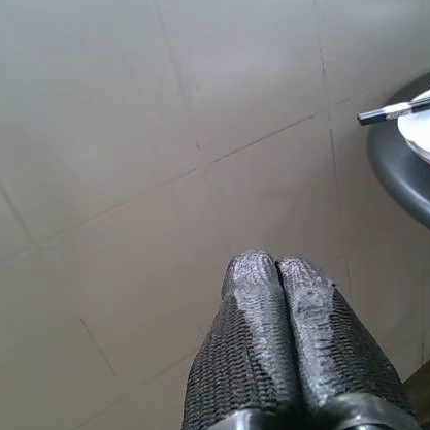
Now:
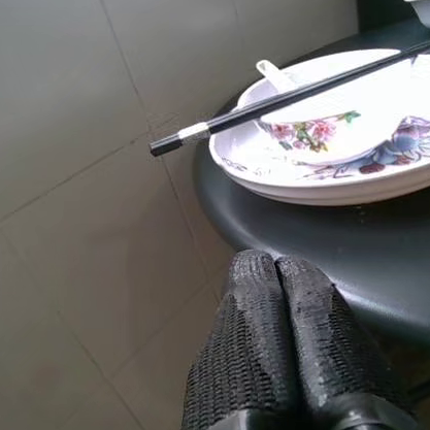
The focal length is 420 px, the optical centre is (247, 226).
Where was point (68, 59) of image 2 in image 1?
[279, 39]
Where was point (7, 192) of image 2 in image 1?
[214, 142]
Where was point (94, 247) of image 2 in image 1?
[263, 201]
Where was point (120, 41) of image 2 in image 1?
[320, 27]
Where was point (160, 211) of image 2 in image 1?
[319, 181]
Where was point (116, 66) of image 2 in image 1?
[312, 48]
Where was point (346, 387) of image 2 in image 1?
on the gripper
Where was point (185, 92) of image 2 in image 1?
[362, 77]
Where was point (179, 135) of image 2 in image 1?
[384, 111]
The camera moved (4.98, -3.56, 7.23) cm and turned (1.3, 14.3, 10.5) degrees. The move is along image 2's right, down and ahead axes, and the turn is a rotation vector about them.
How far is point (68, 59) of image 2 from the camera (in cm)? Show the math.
Same point in image 1: (279, 39)
Lens distortion: small
Without the rotation = (279, 39) rotated by (-1.3, -14.3, -10.5) degrees = (140, 53)
Parallax in x = 140 − 68 = 72 px
Pixels from centre = 140 − 247 = -107 px
Depth = (focal length × move right − pixels from centre × move ahead) ÷ parallax = (420 × 4.98 − (-107) × 7.23) ÷ 72 = (2091.6 − (-773.61)) ÷ 72 = 2865.21 ÷ 72 = 39.8 cm
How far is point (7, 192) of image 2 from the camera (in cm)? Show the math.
Same point in image 1: (214, 142)
Lens distortion: small
Without the rotation = (214, 142) rotated by (-1.3, -14.3, -10.5) degrees = (90, 165)
Parallax in x = 90 − 7 = 83 px
Pixels from centre = 90 − 247 = -157 px
Depth = (focal length × move right − pixels from centre × move ahead) ÷ parallax = (420 × 4.98 − (-157) × 7.23) ÷ 83 = (2091.6 − (-1135.11)) ÷ 83 = 3226.71 ÷ 83 = 38.9 cm
